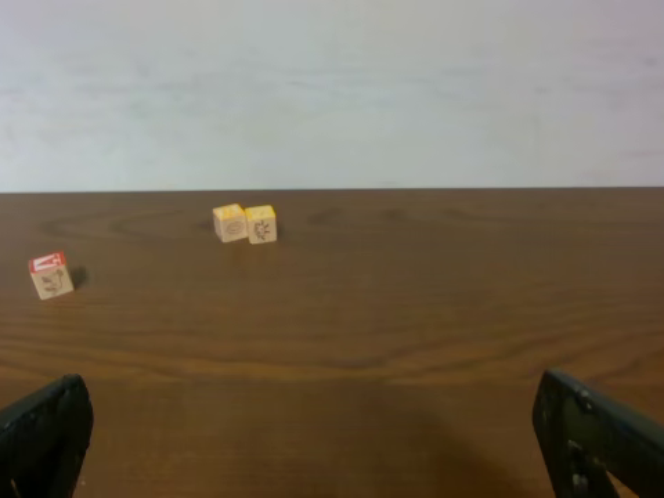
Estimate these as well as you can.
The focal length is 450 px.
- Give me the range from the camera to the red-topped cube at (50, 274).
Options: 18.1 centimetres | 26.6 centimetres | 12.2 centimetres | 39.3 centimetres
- 39.3 centimetres
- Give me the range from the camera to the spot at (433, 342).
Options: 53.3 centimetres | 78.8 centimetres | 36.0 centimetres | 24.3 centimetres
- 36.0 centimetres
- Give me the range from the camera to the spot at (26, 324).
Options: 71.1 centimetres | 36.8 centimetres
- 36.8 centimetres
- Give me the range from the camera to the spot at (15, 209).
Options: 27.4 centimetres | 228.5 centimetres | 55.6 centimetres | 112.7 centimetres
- 55.6 centimetres
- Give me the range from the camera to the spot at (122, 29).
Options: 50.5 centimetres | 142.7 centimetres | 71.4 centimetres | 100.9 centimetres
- 50.5 centimetres
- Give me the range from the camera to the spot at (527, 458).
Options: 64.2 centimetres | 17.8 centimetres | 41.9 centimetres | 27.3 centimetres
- 27.3 centimetres
